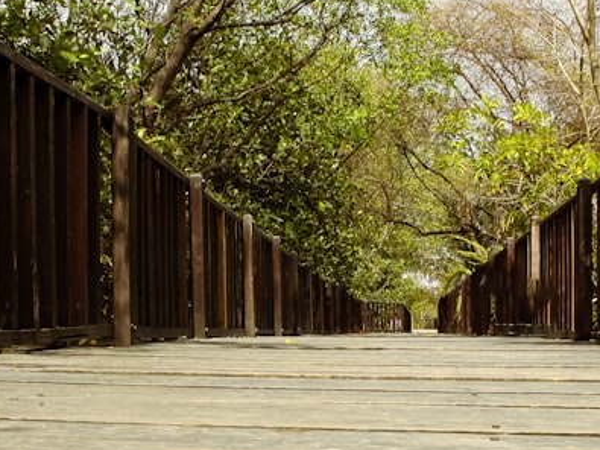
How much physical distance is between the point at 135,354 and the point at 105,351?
0.24m

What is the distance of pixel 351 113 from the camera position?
57.7 ft

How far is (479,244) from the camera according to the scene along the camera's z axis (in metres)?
26.2

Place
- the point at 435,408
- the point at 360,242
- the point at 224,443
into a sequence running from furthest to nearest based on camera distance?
the point at 360,242
the point at 435,408
the point at 224,443

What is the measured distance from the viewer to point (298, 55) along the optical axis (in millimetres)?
15630

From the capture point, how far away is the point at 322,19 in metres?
15.0

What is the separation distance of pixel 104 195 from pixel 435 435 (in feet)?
17.5

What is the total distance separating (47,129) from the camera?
433cm

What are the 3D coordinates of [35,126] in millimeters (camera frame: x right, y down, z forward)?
(-1020, -373, 4189)

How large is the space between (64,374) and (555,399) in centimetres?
139

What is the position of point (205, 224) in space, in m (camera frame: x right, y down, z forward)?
(-0.73, 0.00, 8.34)

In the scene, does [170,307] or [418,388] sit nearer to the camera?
[418,388]

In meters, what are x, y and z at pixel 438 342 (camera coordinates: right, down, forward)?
(1.10, 0.93, 8.23)

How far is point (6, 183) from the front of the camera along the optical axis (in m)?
3.80

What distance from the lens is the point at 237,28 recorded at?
40.7ft

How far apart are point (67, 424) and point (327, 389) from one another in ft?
3.12

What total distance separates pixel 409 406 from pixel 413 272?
43.9 metres

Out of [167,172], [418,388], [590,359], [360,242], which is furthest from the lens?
[360,242]

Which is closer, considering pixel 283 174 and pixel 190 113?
pixel 190 113

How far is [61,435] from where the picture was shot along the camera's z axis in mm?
1564

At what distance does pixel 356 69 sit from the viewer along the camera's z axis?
19037mm

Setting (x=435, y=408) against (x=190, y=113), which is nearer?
(x=435, y=408)

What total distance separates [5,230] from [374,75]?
17.7 meters
